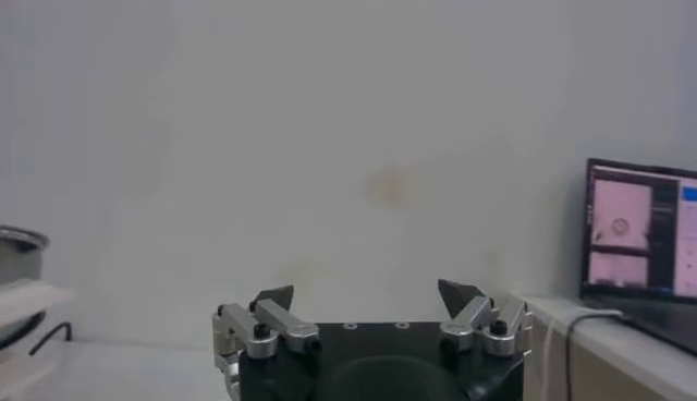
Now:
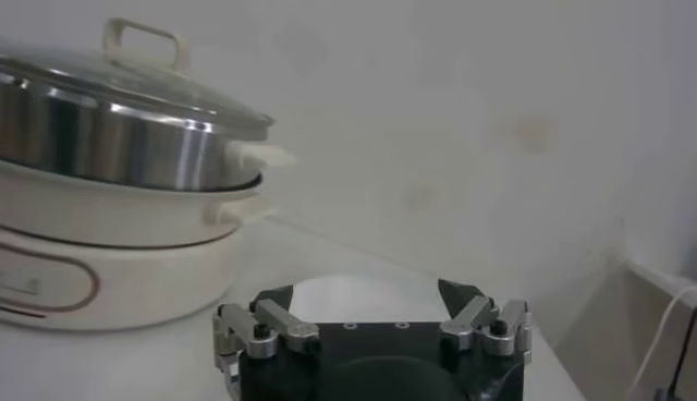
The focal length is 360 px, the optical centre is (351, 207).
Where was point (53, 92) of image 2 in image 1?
out of view
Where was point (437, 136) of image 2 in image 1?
[294, 209]
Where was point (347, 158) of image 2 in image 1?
[201, 251]
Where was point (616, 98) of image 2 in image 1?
[454, 142]
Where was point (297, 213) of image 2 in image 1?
[154, 326]
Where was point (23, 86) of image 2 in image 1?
out of view
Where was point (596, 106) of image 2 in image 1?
[439, 152]
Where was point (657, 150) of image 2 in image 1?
[501, 184]
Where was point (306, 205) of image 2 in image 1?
[163, 315]
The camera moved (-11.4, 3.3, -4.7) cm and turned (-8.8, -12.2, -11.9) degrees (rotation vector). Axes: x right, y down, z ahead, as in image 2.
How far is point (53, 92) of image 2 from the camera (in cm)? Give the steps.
Match in image 1: out of view, so can't triangulate
Estimated depth ≈ 25.9 cm
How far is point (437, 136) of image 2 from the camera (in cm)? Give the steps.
Match in image 1: (294, 209)
Lens distortion: small
Without the rotation = (294, 209) rotated by (8.8, 12.2, 11.9) degrees = (377, 150)
Shift in x = 377 - 437 = -60 px
Pixels from centre = 377 - 351 = 26 px
Depth = (focal length × move right - pixels from centre × move ahead) / shift = (360 × (-11.4) - 26 × (-4.7)) / (-60) = (-4104 - (-122.2)) / (-60) = -3981.8 / (-60) = 66.4 cm
